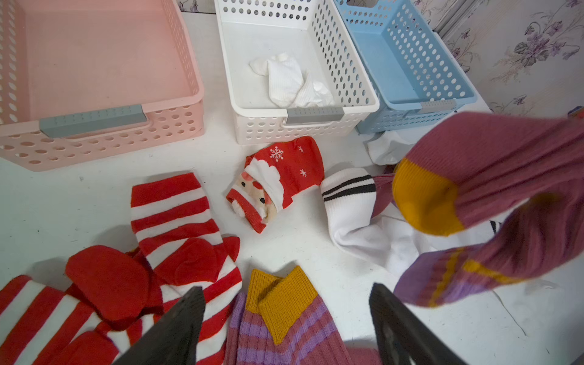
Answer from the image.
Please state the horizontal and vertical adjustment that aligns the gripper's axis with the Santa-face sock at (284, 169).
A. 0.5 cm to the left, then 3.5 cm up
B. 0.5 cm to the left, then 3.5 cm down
B. 0.5 cm to the left, then 3.5 cm down
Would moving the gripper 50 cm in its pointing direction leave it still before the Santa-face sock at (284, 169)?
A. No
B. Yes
A. No
